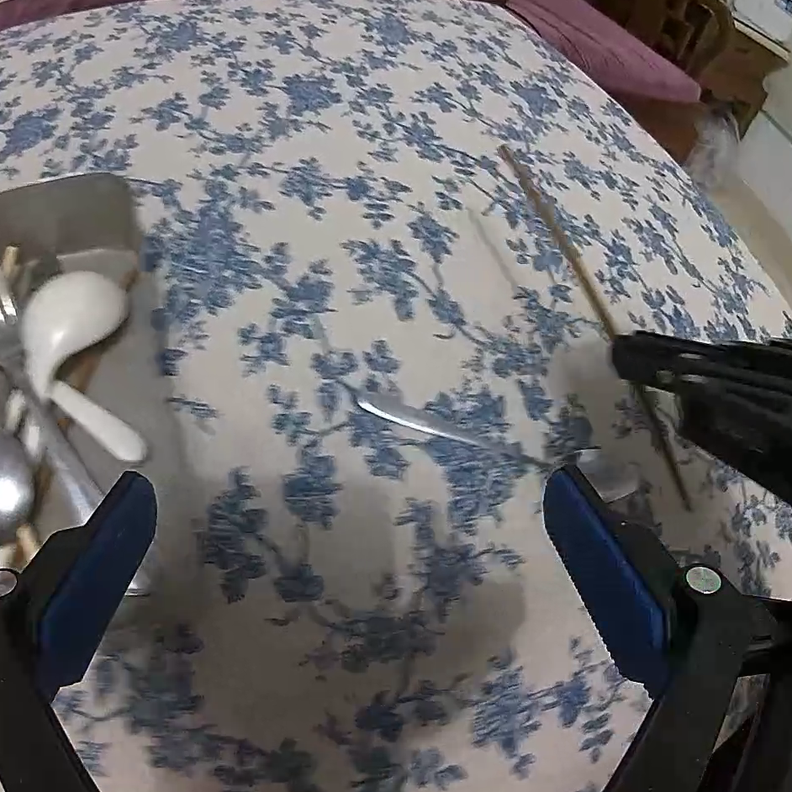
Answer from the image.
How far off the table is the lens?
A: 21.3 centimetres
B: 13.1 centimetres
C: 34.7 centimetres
A
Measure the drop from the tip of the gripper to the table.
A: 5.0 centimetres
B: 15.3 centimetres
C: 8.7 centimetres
C
